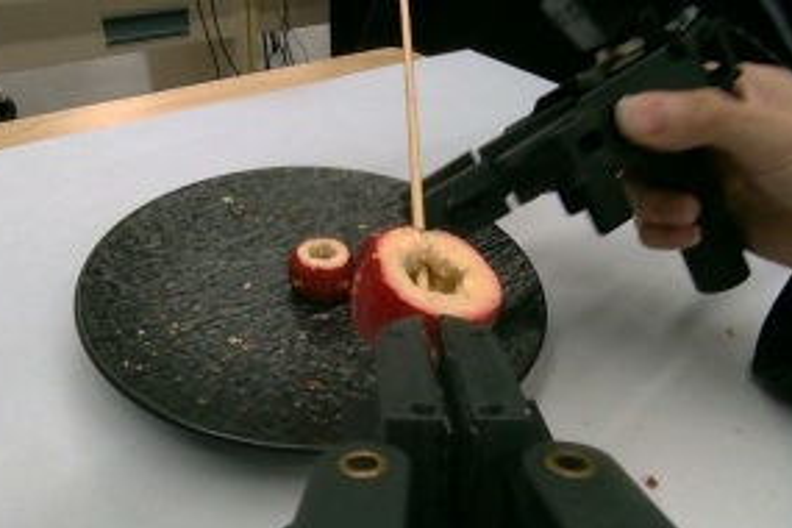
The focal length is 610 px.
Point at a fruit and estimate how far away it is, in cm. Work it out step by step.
Location: (323, 257)
Edge pixels: (320, 237), (320, 301)
Apparent span = 301 − 237 = 64 px
Physical span ≈ 3.1 cm
Depth = focal length × physical span / apparent span = 610 × 3.1 / 64 = 29.5 cm
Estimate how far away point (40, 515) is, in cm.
20.0
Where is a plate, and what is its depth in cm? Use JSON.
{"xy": [240, 359], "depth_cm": 24.7}
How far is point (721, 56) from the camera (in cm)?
22.9
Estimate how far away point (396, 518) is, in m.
0.06
